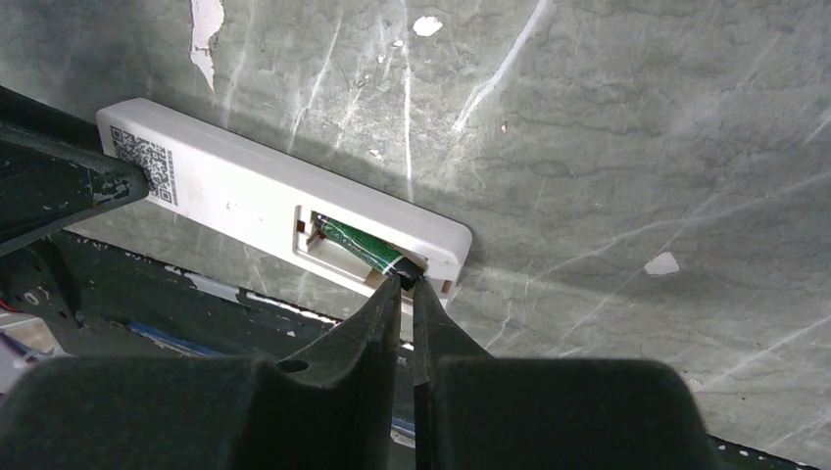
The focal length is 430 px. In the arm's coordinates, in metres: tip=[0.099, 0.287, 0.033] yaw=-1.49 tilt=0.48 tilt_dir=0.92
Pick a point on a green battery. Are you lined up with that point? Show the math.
Green battery: at (365, 245)
Going straight down, the gripper lands at: (429, 251)
Error right in the picture ~ -0.017 m
Error up in the picture ~ 0.012 m
Picture right, in the arm's axes = (cos(yaw), sin(yaw)) = (cos(-1.49), sin(-1.49)) = (0.081, -0.997)
Picture up, in the arm's axes = (-sin(yaw), cos(yaw)) = (0.997, 0.081)
Move = error right * picture right + error up * picture up = -0.017 * (0.081, -0.997) + 0.012 * (0.997, 0.081) = (0.011, 0.018) m
Goal = tip + move = (0.099, 0.287) + (0.011, 0.018) = (0.110, 0.305) m
Length of the move = sqrt(0.011**2 + 0.018**2) = 0.021 m
Lined up (within 0.02 m)? 0.021 >= 0.02, so no
